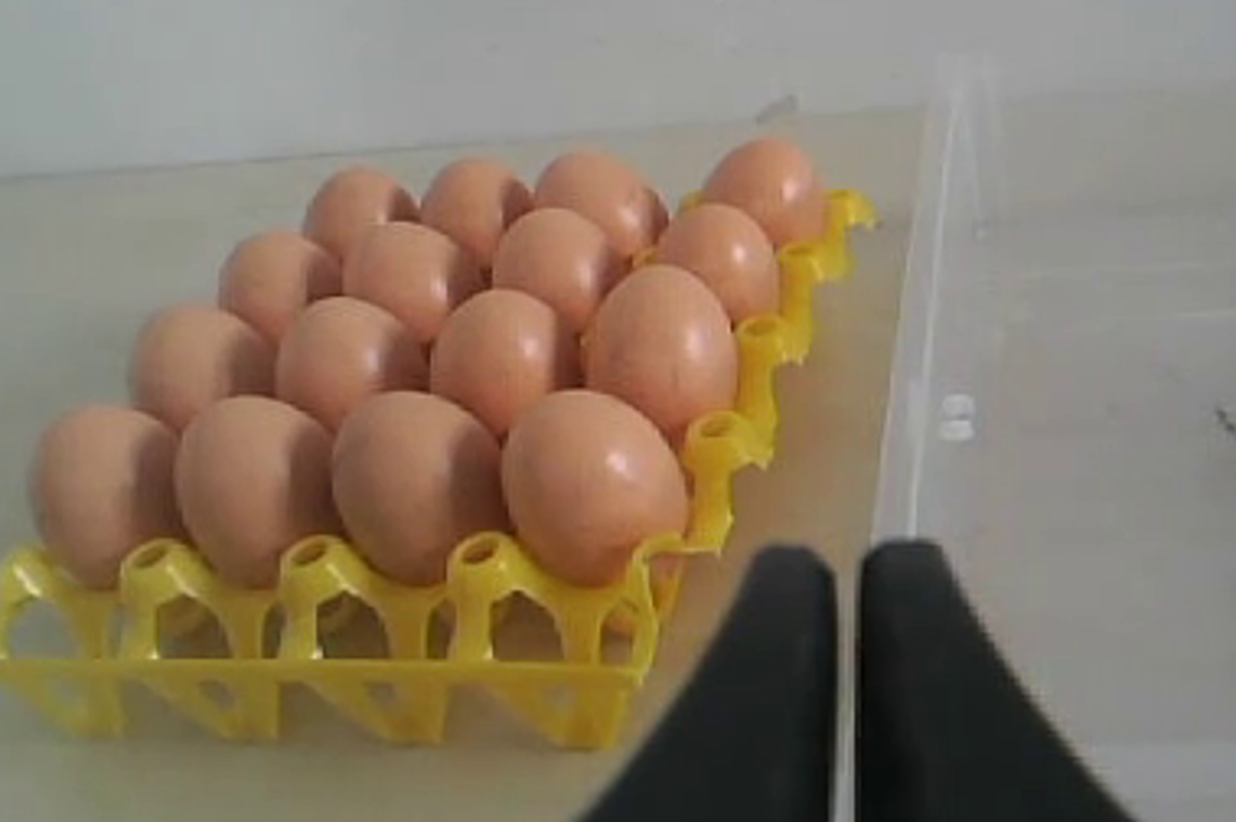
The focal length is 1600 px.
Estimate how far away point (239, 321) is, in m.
0.505
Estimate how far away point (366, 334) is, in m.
0.472
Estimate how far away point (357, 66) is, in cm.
76.1
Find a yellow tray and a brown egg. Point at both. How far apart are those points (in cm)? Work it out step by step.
Yellow tray: at (216, 650), depth ≈ 43.1 cm
Brown egg: at (591, 481), depth ≈ 39.8 cm
Offset in the image plane ≈ 11.6 cm
Depth offset = 43.1 - 39.8 = 3.3 cm
Total distance = sqrt(offset in the image plane^2 + depth offset^2) = sqrt(11.6^2 + 3.3^2) = 12.1 cm
